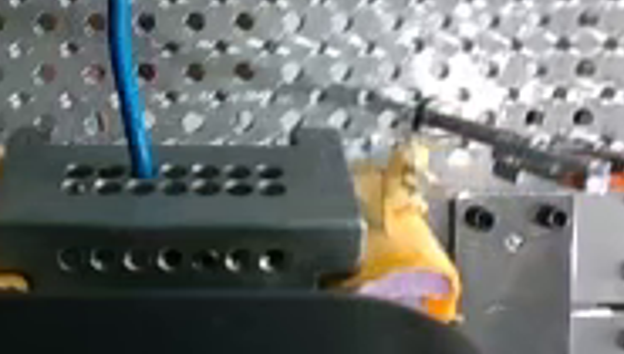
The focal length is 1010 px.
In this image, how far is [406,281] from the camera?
117 mm

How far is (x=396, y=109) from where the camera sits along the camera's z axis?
422mm

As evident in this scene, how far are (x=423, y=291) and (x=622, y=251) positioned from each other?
1.158ft

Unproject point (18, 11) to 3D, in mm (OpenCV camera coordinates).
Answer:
(-115, -65, 385)

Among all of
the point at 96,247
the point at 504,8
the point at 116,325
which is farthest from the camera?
the point at 504,8

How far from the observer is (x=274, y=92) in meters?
0.411

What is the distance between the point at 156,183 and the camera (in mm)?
115

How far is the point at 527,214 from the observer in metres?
0.436

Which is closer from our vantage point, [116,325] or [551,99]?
[116,325]

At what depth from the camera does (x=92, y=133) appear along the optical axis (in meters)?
0.399

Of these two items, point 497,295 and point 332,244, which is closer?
point 332,244

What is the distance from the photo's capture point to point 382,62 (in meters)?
0.418

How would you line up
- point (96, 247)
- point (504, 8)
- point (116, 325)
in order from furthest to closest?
point (504, 8) → point (96, 247) → point (116, 325)

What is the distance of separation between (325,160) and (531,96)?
0.325m

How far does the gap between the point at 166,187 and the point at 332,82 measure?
304 mm

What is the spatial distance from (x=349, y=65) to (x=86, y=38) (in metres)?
0.107

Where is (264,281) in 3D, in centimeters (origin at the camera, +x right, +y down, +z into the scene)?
(-0.5, 1.2, 11.3)

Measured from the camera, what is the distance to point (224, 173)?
0.386ft

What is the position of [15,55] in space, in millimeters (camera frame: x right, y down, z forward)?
(-118, -48, 389)

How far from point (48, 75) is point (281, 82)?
0.310 ft

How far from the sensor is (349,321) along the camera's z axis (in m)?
0.086

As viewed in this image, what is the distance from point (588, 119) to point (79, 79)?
0.692ft

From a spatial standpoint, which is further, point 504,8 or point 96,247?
point 504,8
